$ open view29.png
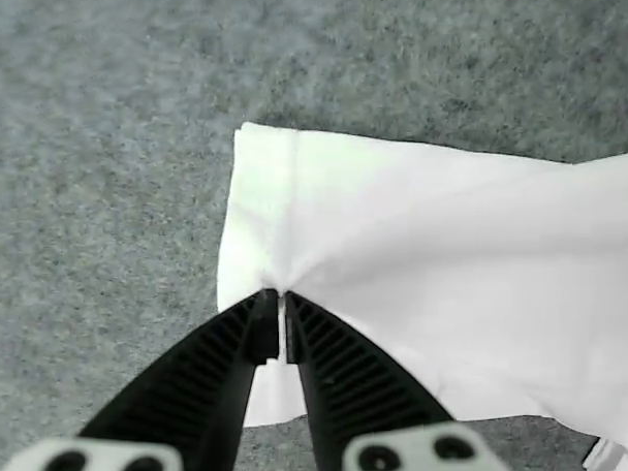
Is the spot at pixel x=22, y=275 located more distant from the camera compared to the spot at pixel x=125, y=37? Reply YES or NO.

YES

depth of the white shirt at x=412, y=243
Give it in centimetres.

16.5

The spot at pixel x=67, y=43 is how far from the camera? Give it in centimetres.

14.9

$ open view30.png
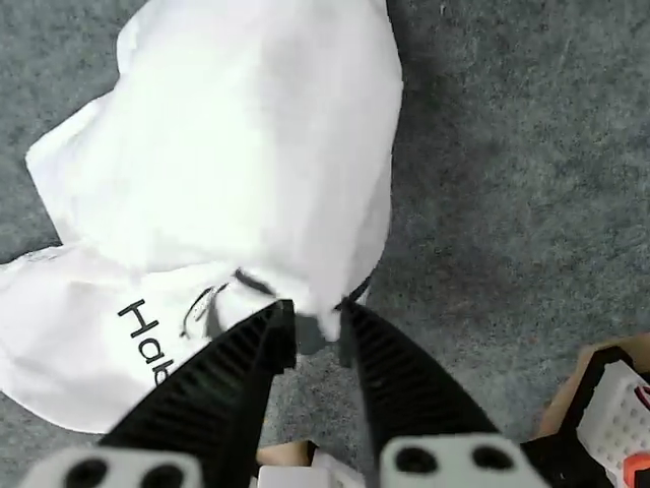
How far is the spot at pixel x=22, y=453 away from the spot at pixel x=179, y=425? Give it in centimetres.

28.2

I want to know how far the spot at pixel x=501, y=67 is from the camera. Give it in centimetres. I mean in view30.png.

21.5

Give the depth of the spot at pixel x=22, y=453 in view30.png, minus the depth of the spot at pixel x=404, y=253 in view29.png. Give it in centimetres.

12.7

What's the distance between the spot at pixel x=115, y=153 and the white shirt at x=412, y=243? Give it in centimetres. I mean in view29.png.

11.0

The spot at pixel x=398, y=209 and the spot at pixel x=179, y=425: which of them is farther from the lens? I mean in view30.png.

spot at pixel x=398, y=209

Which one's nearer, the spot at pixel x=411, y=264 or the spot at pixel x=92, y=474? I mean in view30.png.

spot at pixel x=92, y=474

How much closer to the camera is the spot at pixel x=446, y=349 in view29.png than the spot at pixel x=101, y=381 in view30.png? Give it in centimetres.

7.5

